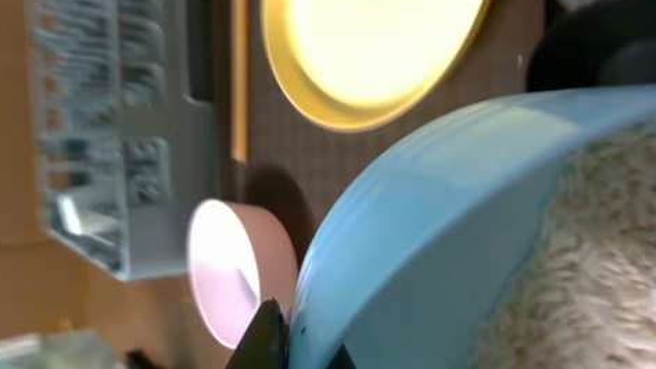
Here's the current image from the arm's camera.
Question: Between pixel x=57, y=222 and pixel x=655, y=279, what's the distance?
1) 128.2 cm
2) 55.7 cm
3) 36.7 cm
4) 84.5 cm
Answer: 4)

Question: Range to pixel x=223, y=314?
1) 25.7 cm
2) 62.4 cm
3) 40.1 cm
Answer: 3)

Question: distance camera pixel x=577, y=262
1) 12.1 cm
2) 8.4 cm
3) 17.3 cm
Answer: 1)

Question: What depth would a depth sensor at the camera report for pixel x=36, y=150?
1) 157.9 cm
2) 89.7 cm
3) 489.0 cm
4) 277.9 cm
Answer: 2)

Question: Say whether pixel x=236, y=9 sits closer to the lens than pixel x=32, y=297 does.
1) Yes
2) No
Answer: 1)

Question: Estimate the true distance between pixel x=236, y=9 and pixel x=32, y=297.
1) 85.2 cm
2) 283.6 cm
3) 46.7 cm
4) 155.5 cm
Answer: 1)

